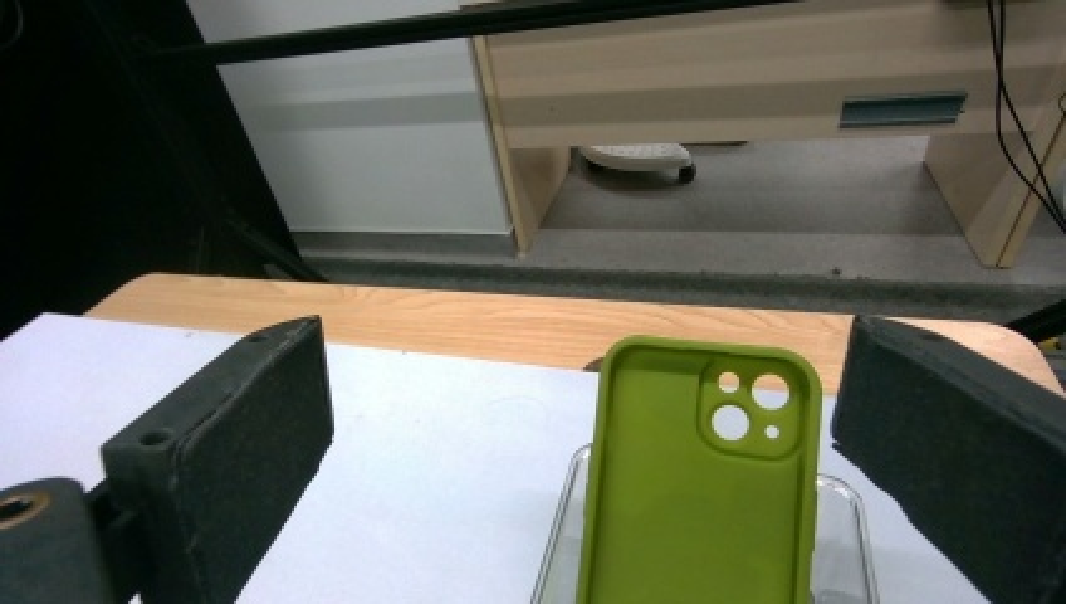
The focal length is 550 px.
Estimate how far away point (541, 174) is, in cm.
172.9
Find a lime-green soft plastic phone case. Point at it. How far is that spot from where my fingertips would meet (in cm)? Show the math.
Where the fingertips would meet: at (574, 342), depth ≈ 11.2 cm
Lime-green soft plastic phone case: at (705, 446), depth ≈ 20.0 cm
Ahead = object depth − fingertip depth = 20.0 − 11.2 = 8.8 cm
Right of the fingertips ≈ 5.5 cm
Down from the fingertips ≈ 4.5 cm
Total distance = √(ahead² + right² + down²) = √(8.8² + 5.5² + 4.5²) = 11.3 cm
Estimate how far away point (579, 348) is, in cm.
39.9
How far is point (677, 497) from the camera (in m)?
0.198
